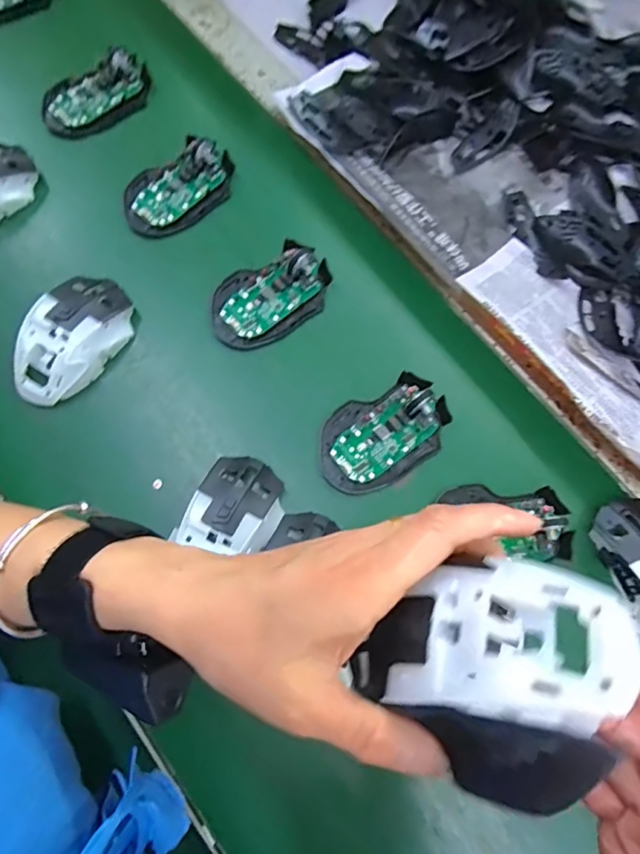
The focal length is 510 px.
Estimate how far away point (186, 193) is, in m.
0.47
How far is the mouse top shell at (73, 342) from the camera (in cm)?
42.4
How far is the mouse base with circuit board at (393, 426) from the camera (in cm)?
41.8
